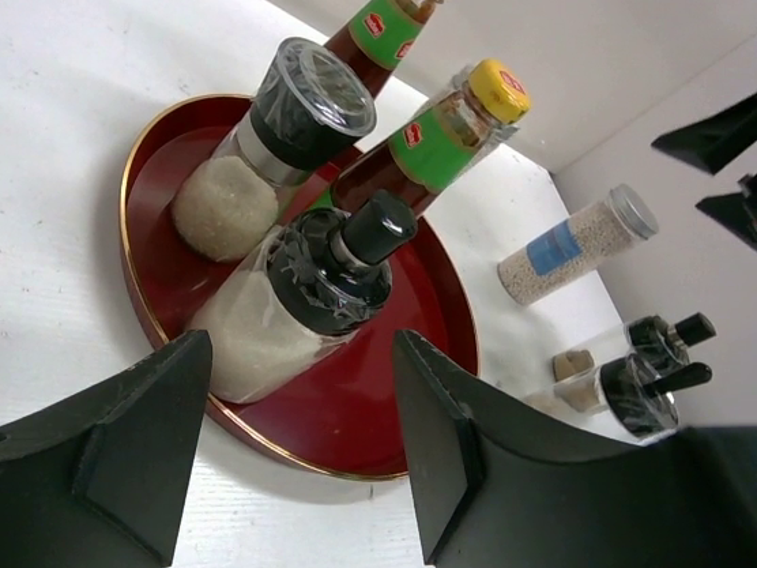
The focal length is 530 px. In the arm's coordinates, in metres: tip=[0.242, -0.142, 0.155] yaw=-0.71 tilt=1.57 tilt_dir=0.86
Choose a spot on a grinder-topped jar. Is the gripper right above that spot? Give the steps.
Grinder-topped jar: at (308, 294)
Where the gripper would land: (112, 485)
Gap right in the image ≈ 0.032 m
Gap up in the image ≈ 0.056 m
Image right, in the arm's axes = (cos(yaw), sin(yaw)) = (cos(-0.71), sin(-0.71)) = (0.758, -0.652)
Image up, in the arm's axes = (-sin(yaw), cos(yaw)) = (0.652, 0.758)
Move = gap right * image right + gap up * image up = 0.032 * (0.758, -0.652) + 0.056 * (0.652, 0.758) = (0.061, 0.022) m
New position = tip + move = (0.242, -0.142) + (0.061, 0.022) = (0.303, -0.120) m
Length of the move = sqrt(0.061^2 + 0.022^2) = 0.065 m
Lined up (within 0.02 m)? 0.065 >= 0.02, so no
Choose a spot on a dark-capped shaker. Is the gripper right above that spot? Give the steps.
Dark-capped shaker: at (279, 139)
Where the gripper would land: (112, 485)
Gap right in the image ≈ 0.009 m
Gap up in the image ≈ 0.143 m
Image right, in the arm's axes = (cos(yaw), sin(yaw)) = (cos(-0.71), sin(-0.71)) = (0.758, -0.652)
Image up, in the arm's axes = (-sin(yaw), cos(yaw)) = (0.652, 0.758)
Move = gap right * image right + gap up * image up = 0.009 * (0.758, -0.652) + 0.143 * (0.652, 0.758) = (0.100, 0.103) m
New position = tip + move = (0.242, -0.142) + (0.100, 0.103) = (0.342, -0.039) m
Length of the move = sqrt(0.100^2 + 0.103^2) = 0.144 m
Lined up (within 0.02 m)? 0.144 >= 0.02, so no
